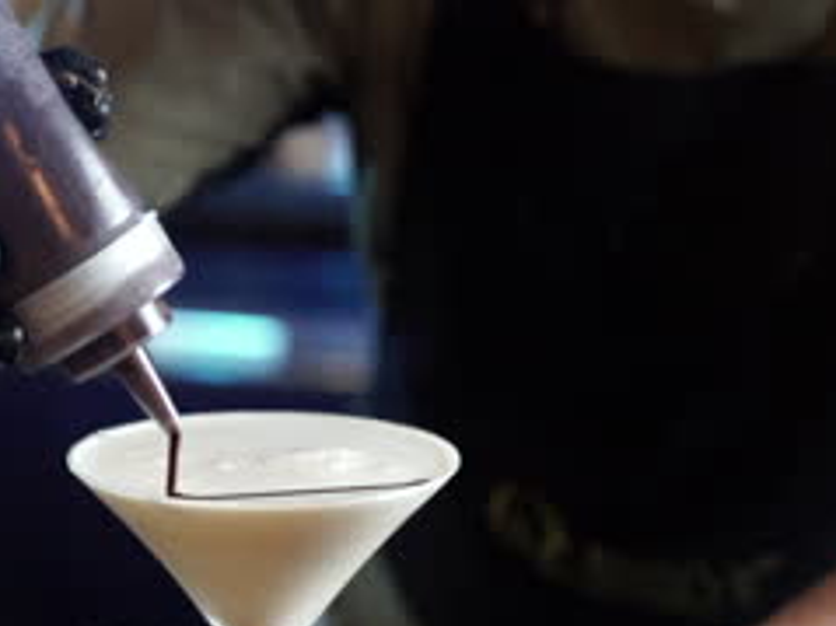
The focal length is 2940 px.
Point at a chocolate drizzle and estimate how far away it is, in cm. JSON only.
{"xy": [260, 494], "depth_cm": 78.6}
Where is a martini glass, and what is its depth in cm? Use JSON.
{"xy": [264, 522], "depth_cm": 77.4}
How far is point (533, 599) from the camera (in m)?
1.140
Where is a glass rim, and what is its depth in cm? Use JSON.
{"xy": [278, 501], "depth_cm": 77.7}
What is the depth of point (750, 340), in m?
1.094
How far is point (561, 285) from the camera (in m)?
1.121
